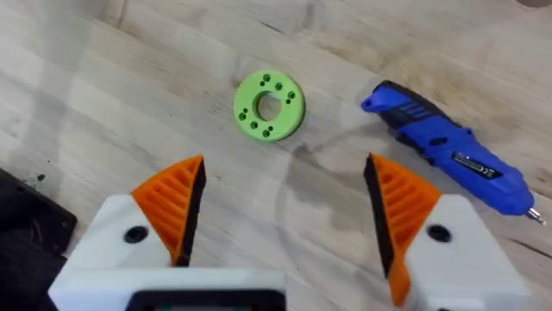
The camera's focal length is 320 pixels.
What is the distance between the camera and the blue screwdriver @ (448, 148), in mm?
Approximately 332 mm.
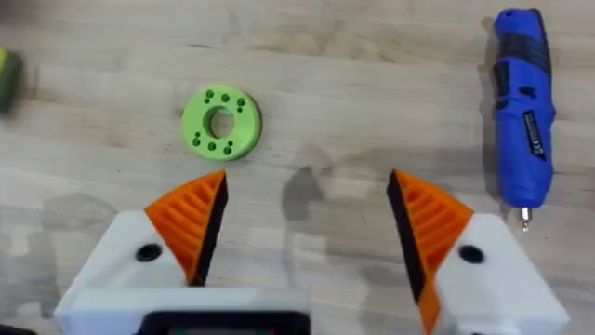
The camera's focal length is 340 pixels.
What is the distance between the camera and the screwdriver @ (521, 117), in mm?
Approximately 334 mm.
